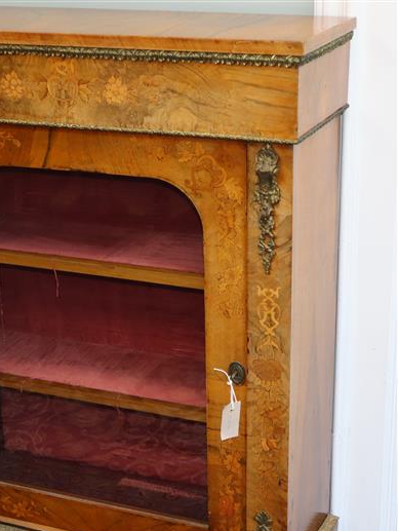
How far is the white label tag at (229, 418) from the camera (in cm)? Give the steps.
Opposite edges: (232, 402), (229, 439)
Physical span ≈ 5.6 cm
Span in pixels = √((232 - 229)² + (439 - 402)²) = 37 px
Focal length ≈ 1020 px
Depth = focal length · physical span / span in pixels = 1020 · 5.6 / 37 = 154.4 cm
